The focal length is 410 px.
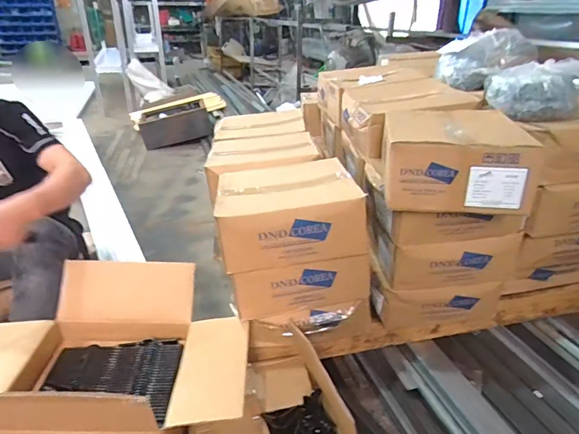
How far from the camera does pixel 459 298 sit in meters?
1.016

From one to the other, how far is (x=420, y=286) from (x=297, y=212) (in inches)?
14.95

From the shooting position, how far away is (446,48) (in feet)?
4.165

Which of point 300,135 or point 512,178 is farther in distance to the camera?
point 300,135

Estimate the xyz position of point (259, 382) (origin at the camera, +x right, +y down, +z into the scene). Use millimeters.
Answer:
(-70, 387, 963)

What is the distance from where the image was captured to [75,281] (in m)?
0.973

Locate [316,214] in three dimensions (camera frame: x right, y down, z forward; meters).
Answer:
(0.055, -0.005, 0.825)

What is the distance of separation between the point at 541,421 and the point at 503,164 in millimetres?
628

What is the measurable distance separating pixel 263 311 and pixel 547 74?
87.6 cm

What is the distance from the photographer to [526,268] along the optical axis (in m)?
1.063

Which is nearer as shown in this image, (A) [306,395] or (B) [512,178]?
(B) [512,178]

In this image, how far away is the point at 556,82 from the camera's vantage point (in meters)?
0.968

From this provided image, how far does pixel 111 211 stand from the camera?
5.145ft

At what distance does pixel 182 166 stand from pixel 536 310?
6.122ft

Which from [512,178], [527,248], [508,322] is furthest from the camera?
[508,322]

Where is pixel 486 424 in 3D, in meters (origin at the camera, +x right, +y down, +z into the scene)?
(0.439, 0.462, 0.915)

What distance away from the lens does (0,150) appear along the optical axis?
1.074m

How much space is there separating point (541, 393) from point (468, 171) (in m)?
0.631

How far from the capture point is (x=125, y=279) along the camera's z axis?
38.74 inches

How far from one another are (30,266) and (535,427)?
48.35 inches

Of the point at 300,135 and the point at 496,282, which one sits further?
the point at 300,135

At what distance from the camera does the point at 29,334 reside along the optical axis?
35.56 inches

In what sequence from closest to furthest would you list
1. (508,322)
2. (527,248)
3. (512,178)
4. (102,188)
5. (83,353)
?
(512,178), (83,353), (527,248), (508,322), (102,188)
